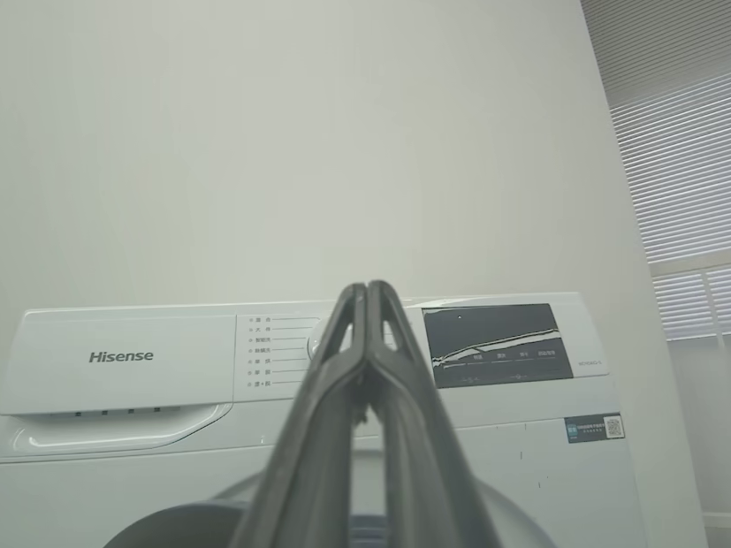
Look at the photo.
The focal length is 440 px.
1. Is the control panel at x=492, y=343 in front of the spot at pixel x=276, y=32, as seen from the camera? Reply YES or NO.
YES.
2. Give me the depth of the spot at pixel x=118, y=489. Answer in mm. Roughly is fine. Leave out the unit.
373
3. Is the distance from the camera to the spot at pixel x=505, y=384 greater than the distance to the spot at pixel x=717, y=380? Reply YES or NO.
NO.
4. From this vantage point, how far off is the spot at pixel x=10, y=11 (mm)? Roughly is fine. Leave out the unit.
1042
